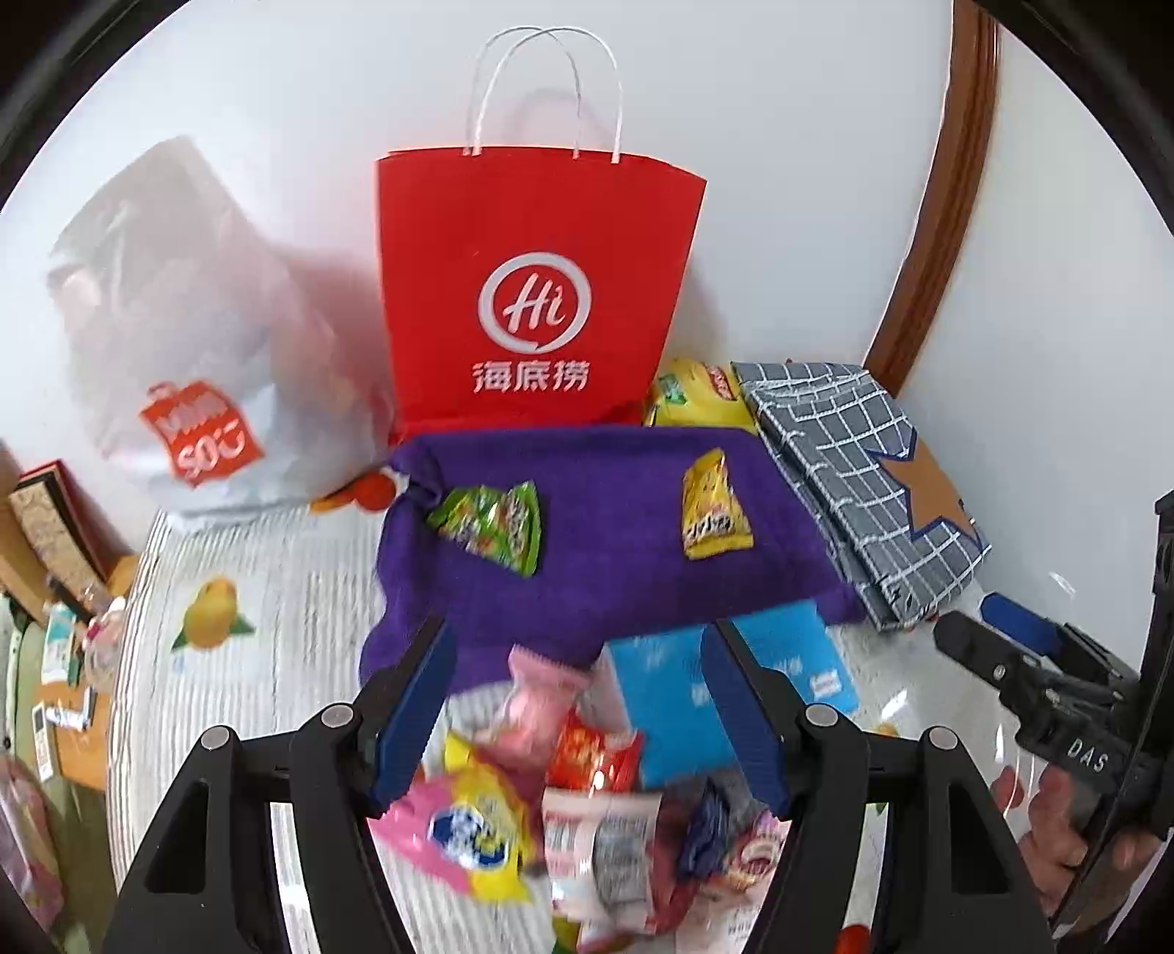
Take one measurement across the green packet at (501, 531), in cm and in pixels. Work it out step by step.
Real size: about 7.7 cm
Opposite edges: (440, 536), (540, 528)
Apparent size = sqrt((540 - 440)^2 + (536 - 528)^2) = 100 px
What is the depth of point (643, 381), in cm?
38.8
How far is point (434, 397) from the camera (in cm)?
35.4
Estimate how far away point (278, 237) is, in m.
0.288
